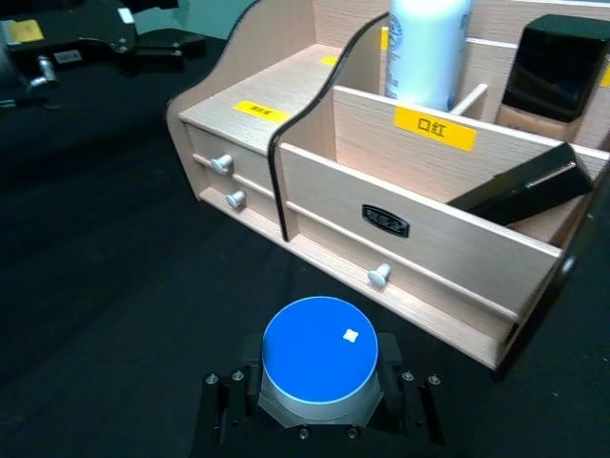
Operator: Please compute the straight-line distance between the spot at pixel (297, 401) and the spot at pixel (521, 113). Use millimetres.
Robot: 187 millimetres
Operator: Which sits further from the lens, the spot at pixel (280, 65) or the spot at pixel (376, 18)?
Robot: the spot at pixel (280, 65)
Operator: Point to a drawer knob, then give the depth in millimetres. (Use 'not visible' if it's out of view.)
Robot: (378, 277), 230 millimetres
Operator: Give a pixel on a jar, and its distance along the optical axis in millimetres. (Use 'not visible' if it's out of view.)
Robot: (319, 353), 151 millimetres
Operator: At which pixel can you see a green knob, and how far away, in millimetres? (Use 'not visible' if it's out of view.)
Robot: not visible
